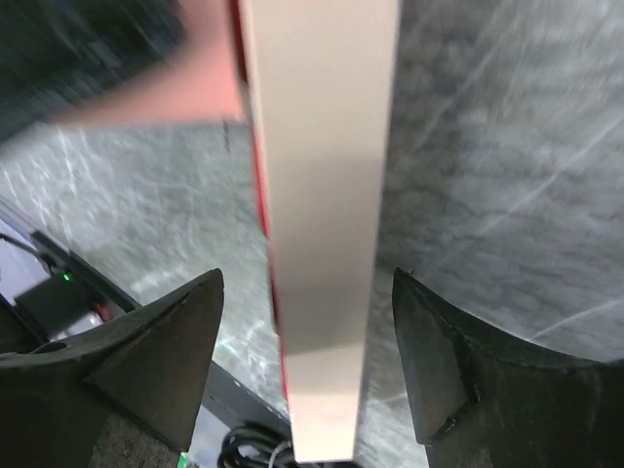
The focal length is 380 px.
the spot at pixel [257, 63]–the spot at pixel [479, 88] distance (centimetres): 6.1
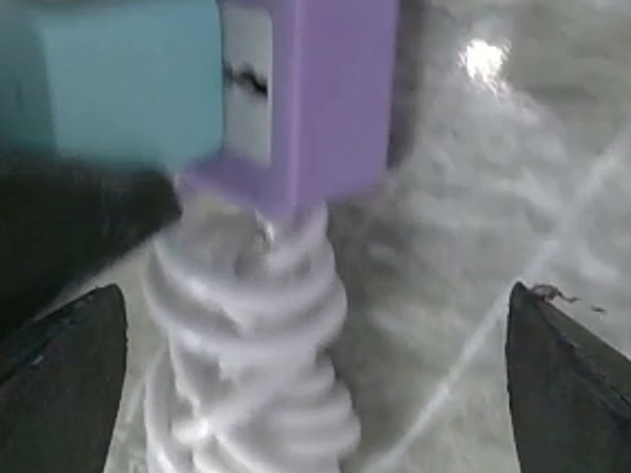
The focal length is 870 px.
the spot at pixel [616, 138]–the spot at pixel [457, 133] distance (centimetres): 3.8
